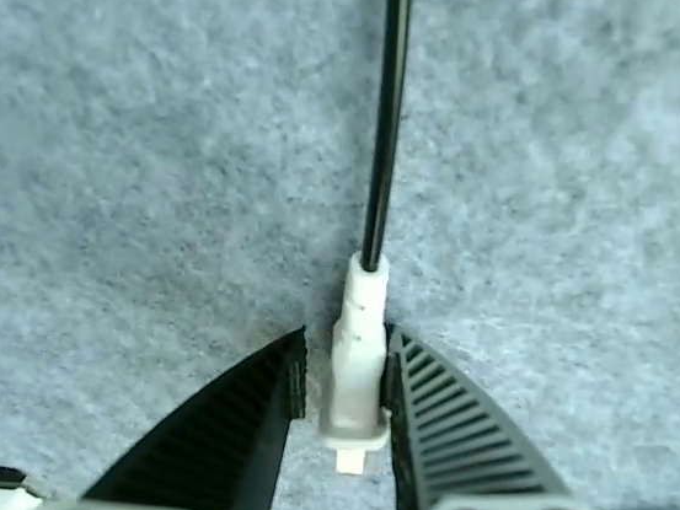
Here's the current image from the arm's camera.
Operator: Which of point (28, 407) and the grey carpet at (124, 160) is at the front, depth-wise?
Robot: The grey carpet at (124, 160)
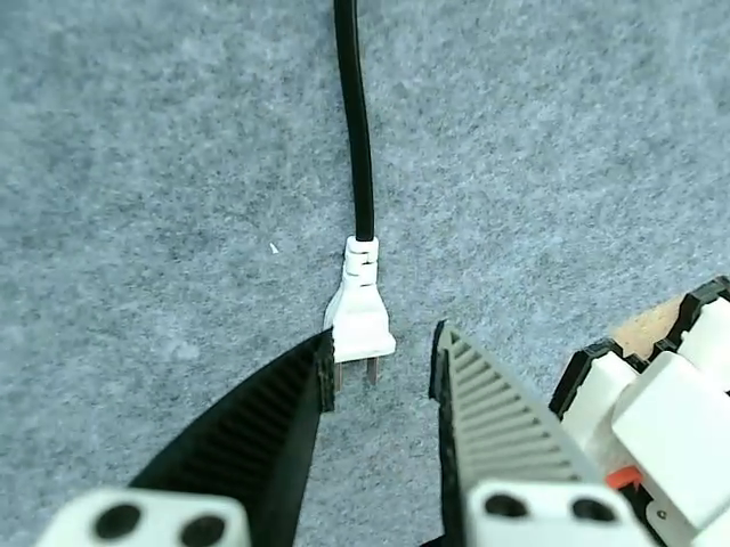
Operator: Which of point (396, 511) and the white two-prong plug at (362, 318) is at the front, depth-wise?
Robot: The white two-prong plug at (362, 318)
